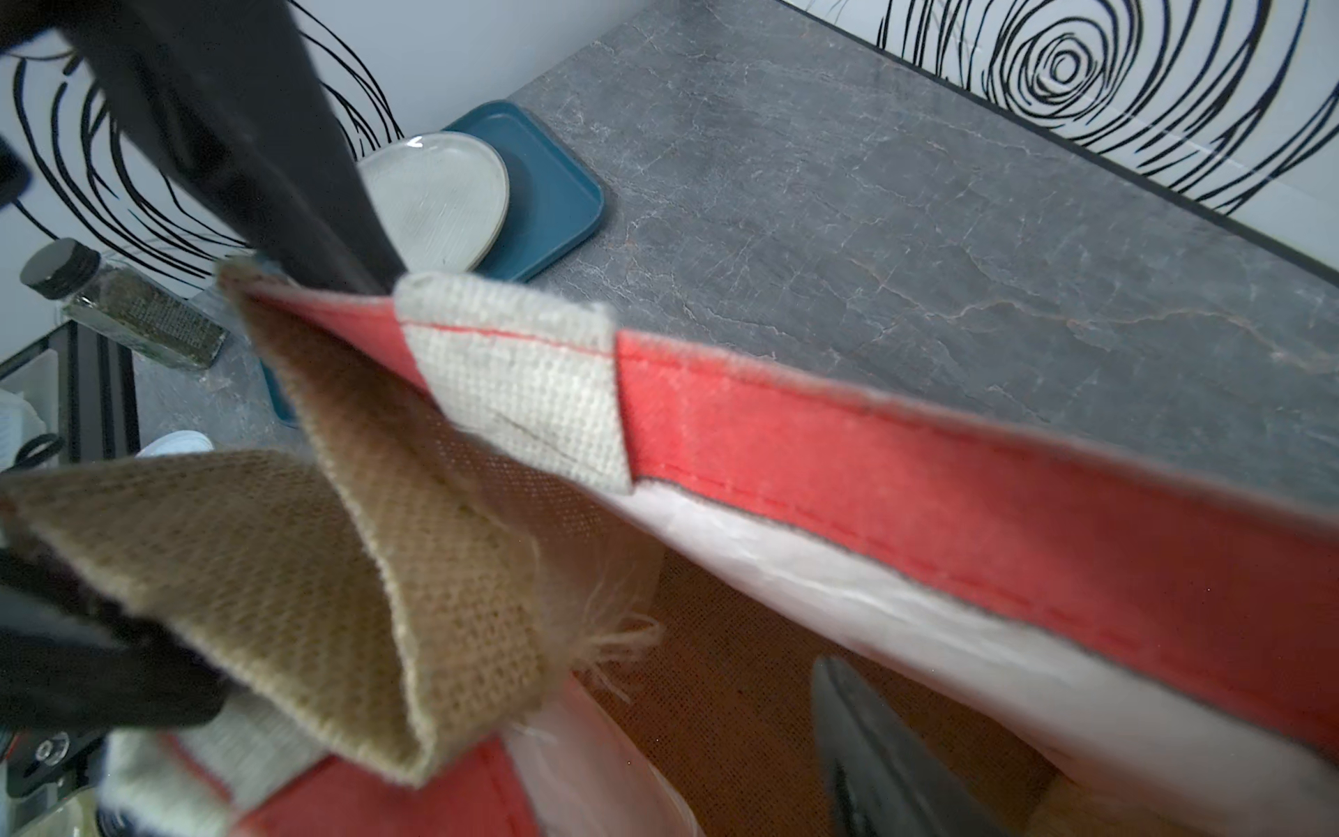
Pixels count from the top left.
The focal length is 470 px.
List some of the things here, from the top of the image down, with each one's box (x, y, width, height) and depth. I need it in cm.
- blue tray: [445, 100, 160, 182], 41.0 cm
- white plate: [358, 132, 151, 141], 42.4 cm

